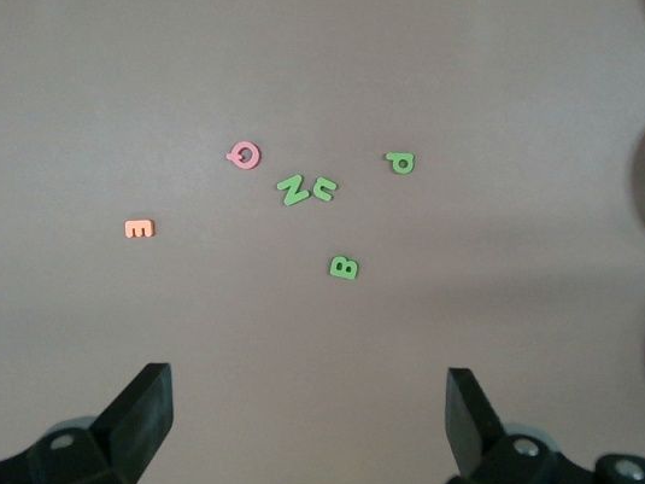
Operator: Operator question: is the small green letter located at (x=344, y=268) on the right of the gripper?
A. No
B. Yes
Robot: B
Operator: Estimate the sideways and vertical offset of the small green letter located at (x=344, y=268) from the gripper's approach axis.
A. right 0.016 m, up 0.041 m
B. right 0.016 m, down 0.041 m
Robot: B
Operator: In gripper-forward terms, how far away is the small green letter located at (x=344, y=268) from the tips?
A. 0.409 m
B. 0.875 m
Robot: A
